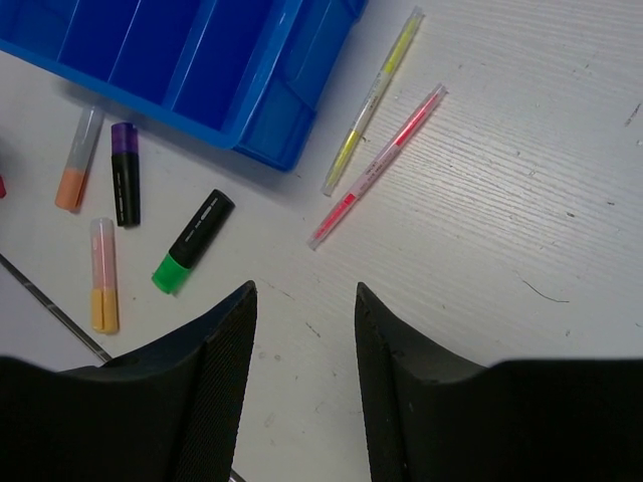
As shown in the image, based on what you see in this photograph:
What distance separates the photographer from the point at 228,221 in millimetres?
352

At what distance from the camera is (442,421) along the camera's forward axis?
0.165 feet

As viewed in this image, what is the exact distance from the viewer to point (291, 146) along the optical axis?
0.315m

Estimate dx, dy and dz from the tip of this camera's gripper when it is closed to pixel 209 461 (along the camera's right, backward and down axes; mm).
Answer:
(-19, 63, 31)

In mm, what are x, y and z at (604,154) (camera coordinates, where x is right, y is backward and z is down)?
(174, -239, -57)

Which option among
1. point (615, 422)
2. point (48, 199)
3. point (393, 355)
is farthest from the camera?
point (48, 199)

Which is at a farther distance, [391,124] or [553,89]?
[391,124]

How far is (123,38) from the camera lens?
1.340 feet

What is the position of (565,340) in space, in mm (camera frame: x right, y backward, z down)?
(151, -242, 58)

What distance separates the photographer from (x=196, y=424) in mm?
77

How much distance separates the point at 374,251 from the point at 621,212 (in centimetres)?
15.6

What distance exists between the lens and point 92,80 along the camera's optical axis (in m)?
0.310

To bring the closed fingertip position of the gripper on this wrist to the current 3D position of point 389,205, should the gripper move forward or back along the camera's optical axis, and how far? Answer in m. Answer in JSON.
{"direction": "forward", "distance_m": 0.143}

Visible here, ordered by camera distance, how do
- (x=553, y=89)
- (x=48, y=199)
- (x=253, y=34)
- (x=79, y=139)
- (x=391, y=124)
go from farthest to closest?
1. (x=48, y=199)
2. (x=79, y=139)
3. (x=253, y=34)
4. (x=391, y=124)
5. (x=553, y=89)

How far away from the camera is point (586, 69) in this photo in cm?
24.6

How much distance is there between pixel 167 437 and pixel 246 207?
29.2 cm

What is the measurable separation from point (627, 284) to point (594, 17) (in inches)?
6.64

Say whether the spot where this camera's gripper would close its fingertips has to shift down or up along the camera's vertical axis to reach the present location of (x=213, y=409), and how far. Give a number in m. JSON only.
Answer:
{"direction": "down", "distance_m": 0.020}

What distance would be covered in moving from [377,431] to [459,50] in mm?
278

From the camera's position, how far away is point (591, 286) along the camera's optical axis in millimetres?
238

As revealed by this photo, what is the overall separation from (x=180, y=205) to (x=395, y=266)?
0.216 meters

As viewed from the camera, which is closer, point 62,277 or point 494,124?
point 494,124

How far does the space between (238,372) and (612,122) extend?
263 mm

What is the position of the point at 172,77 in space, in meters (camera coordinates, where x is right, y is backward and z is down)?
(-0.146, -0.382, -0.166)

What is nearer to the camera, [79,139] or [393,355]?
[393,355]

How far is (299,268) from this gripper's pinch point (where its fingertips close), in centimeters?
17.0

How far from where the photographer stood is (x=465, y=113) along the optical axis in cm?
27.5
